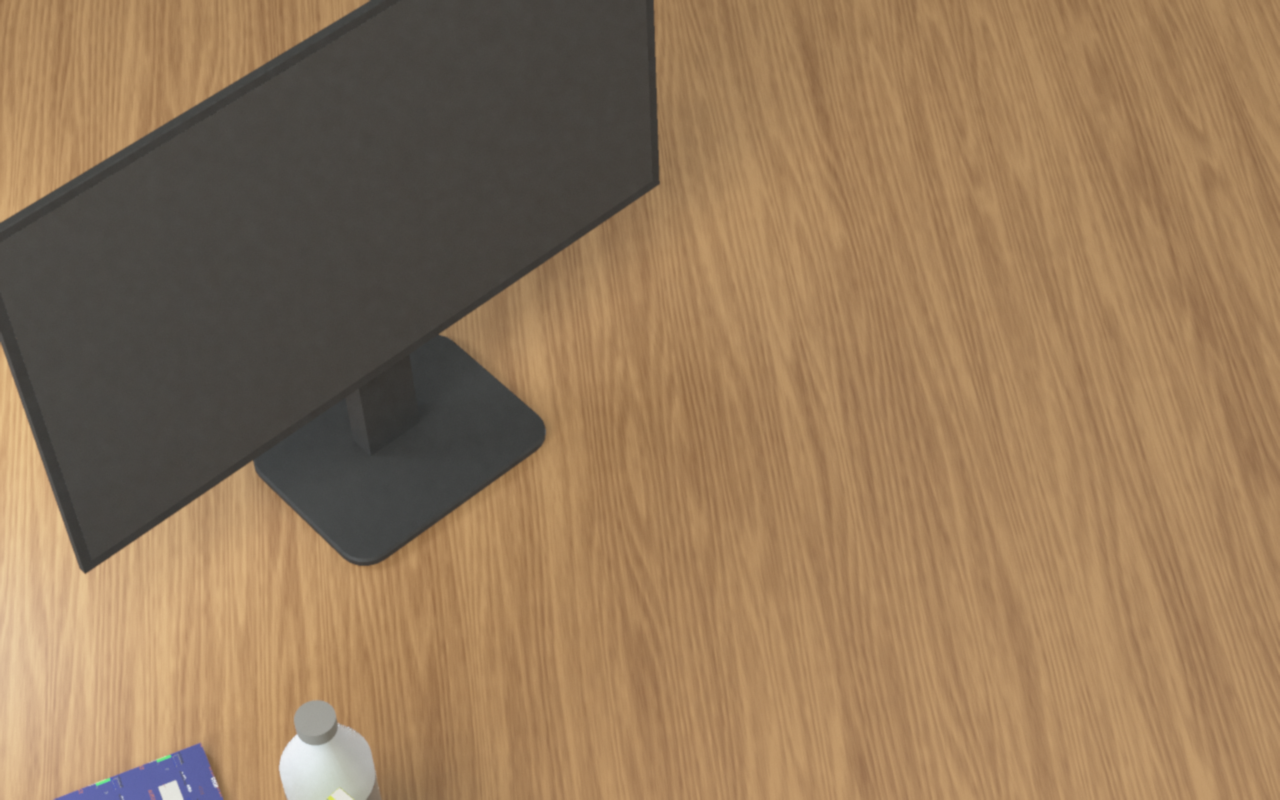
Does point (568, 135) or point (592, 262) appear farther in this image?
point (592, 262)

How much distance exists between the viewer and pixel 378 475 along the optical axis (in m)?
2.185

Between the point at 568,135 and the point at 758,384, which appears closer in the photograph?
the point at 568,135

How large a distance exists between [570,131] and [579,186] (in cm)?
7.0

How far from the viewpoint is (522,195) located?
6.923 ft

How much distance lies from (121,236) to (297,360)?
263 millimetres

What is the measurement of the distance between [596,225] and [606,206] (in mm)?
20

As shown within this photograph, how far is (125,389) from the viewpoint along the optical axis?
1898 mm

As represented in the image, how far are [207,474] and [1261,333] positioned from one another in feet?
3.113

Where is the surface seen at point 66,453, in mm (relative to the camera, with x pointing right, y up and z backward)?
(-432, -40, -1893)

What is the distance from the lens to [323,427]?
222.1 centimetres

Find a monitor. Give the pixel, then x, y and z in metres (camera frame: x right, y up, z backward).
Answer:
(323, 268), at (-0.249, 0.103, -1.980)

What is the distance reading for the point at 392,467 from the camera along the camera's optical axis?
7.186 feet

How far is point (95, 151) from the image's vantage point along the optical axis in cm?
245.9

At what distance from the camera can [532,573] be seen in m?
2.127

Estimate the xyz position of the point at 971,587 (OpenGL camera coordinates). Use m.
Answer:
(0.277, -0.157, -2.105)

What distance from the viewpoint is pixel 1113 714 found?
202.4 cm

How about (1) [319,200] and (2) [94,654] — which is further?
(2) [94,654]
